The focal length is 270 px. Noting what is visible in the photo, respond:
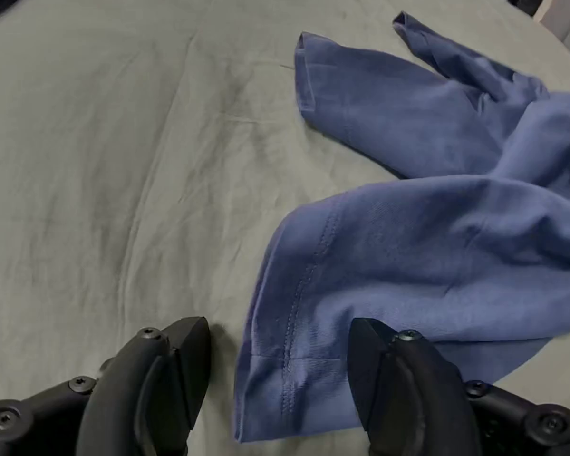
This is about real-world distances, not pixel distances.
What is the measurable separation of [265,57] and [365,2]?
134mm

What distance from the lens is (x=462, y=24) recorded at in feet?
0.624

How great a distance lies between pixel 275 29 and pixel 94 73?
113 millimetres

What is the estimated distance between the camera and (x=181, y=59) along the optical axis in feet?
0.391

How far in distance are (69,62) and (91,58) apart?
20 mm

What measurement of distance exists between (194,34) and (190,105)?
64 millimetres

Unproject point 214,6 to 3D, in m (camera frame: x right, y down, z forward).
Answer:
(-0.051, -0.158, 0.145)

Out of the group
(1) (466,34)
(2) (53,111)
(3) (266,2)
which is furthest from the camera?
(1) (466,34)

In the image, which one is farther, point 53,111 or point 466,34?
point 466,34

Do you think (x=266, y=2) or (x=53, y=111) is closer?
(x=53, y=111)

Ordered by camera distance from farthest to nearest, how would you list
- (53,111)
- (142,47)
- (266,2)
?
(266,2), (142,47), (53,111)

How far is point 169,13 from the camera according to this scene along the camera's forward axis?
140 millimetres

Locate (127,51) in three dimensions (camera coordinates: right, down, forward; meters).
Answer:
(-0.096, -0.104, 0.121)

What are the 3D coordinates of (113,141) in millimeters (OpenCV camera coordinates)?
(-76, -36, 99)

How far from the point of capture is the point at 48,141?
0.312 ft

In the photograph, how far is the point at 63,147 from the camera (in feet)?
0.314

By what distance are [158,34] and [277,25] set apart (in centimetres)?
7.7

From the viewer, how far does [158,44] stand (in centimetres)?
12.4

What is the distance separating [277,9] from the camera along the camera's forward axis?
0.486ft

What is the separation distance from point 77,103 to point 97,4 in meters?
0.167

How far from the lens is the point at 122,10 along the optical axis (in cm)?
14.3

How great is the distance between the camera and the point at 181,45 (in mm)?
124
